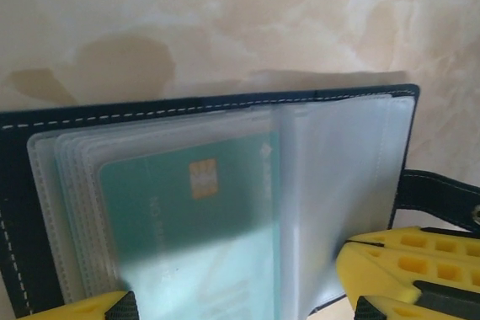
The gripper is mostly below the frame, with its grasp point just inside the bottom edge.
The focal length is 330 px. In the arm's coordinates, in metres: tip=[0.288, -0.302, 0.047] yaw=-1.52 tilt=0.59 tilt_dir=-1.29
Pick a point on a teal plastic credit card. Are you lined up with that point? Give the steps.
Teal plastic credit card: at (189, 237)
Spot straight below the gripper: (215, 278)
Gap right in the image: about -0.008 m
Gap up in the image: about 0.017 m
Image right, in the arm's axes = (cos(yaw), sin(yaw)) = (cos(-1.52), sin(-1.52)) = (0.051, -0.999)
Image up, in the arm's axes = (-sin(yaw), cos(yaw)) = (0.999, 0.051)
Move = gap right * image right + gap up * image up = -0.008 * (0.051, -0.999) + 0.017 * (0.999, 0.051) = (0.017, 0.009) m
Target = tip + move = (0.288, -0.302) + (0.017, 0.009) = (0.305, -0.293) m
Length of the move = sqrt(0.017^2 + 0.009^2) = 0.019 m
Lined up (within 0.02 m)? 0.019 < 0.02, so yes
